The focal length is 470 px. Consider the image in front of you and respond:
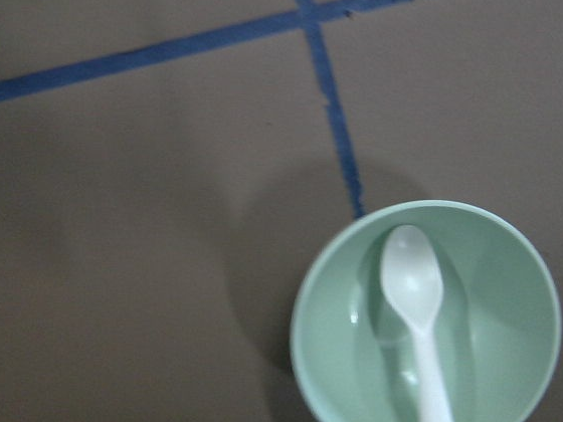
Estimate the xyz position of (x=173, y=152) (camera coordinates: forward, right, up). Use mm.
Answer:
(243, -56, 30)

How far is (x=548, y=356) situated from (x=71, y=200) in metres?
0.256

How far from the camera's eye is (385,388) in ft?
0.830

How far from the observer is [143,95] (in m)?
0.238

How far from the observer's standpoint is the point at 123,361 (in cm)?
25.6

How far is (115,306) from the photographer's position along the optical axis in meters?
0.252

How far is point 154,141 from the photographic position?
24.1cm

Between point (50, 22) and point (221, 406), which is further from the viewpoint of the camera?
point (221, 406)

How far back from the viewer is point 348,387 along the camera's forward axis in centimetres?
24.9

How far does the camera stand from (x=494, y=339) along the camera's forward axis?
0.242 metres

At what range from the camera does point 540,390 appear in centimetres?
23.3

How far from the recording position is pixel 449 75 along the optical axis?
0.814 feet

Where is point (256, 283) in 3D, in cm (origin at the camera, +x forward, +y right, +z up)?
(25.3, -1.3, -3.9)

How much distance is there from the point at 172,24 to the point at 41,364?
0.627ft

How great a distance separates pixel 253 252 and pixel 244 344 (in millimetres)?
51

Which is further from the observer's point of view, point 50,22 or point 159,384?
point 159,384

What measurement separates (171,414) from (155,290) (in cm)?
7.2

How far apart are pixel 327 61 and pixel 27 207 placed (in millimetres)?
171

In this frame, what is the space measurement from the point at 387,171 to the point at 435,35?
0.247 ft

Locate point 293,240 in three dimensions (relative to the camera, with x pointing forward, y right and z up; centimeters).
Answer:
(25.2, 0.6, -1.6)
